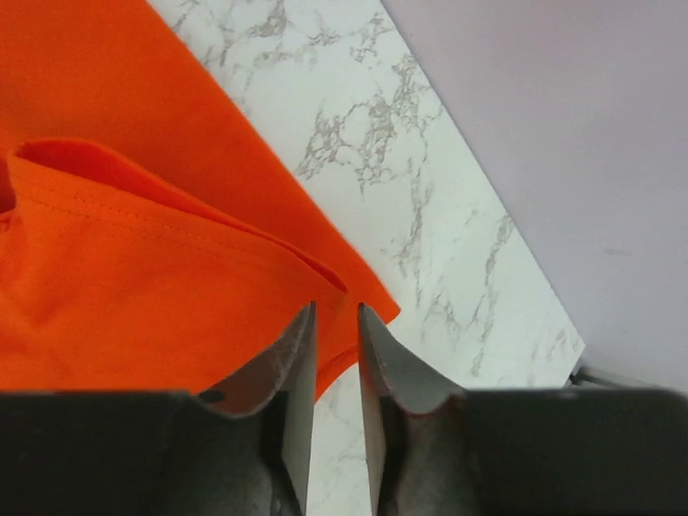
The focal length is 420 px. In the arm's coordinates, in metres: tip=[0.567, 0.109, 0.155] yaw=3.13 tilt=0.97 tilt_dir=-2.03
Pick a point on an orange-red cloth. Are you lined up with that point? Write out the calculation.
Orange-red cloth: pixel (156, 268)
Spot straight below the gripper: (239, 291)
Error right in the picture ≈ -0.043 m
Error up in the picture ≈ 0.015 m
Picture right, in the arm's axes = (cos(yaw), sin(yaw)) = (cos(3.13), sin(3.13)) = (-1.000, 0.012)
Picture up, in the arm's axes = (-sin(yaw), cos(yaw)) = (-0.012, -1.000)
Move = error right * picture right + error up * picture up = -0.043 * (-1.000, 0.012) + 0.015 * (-0.012, -1.000) = (0.043, -0.016) m
Goal = tip + move = (0.567, 0.109) + (0.043, -0.016) = (0.610, 0.093) m
Distance to move = sqrt(0.043^2 + (-0.016)^2) = 0.046 m
Lined up (within 0.02 m)? 0.046 >= 0.02, so no
